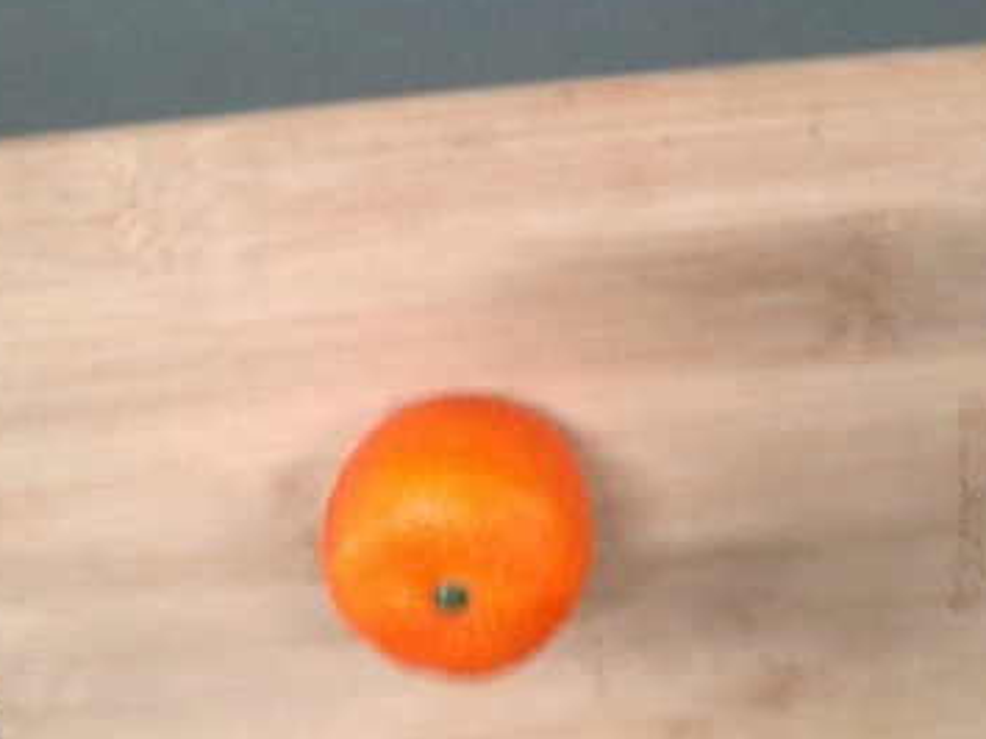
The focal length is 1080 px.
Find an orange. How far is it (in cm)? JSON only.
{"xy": [459, 518], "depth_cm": 24.8}
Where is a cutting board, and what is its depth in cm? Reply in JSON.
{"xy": [787, 287], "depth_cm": 27.4}
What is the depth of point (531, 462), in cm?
26.1
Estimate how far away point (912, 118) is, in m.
0.256
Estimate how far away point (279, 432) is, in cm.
29.5
